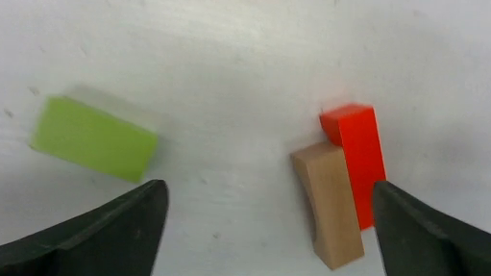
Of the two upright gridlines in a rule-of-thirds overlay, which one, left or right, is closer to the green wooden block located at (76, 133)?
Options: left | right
left
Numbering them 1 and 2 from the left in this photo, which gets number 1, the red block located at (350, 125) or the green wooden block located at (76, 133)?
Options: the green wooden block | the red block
the green wooden block
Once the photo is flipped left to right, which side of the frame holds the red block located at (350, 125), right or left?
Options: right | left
left
